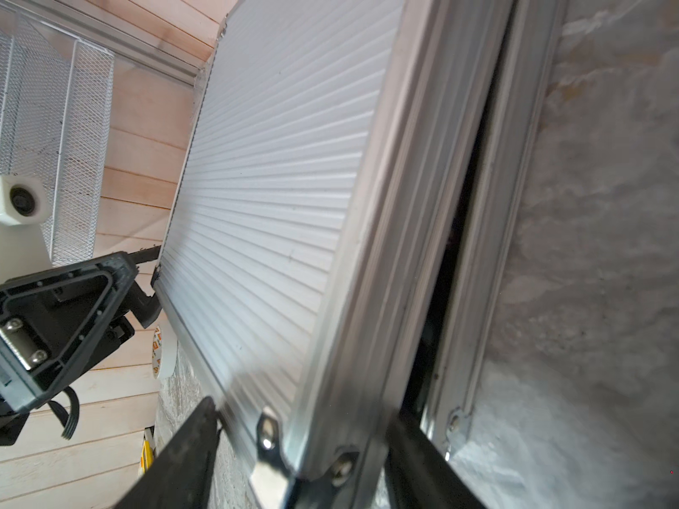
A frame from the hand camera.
Measured from the camera, the closer of the surface at column 341, row 113 and the surface at column 76, row 132 is the surface at column 341, row 113.
Along the camera's viewing axis, the surface at column 298, row 297 is 8.0 centimetres out.
The surface at column 551, row 382 lies at roughly 10.7 centimetres from the camera.
Between the surface at column 212, row 393 and the surface at column 430, row 248, the one that lies farther from the camera is the surface at column 212, row 393.
Along the camera's viewing axis, the surface at column 601, row 454 is 9.8 centimetres out.
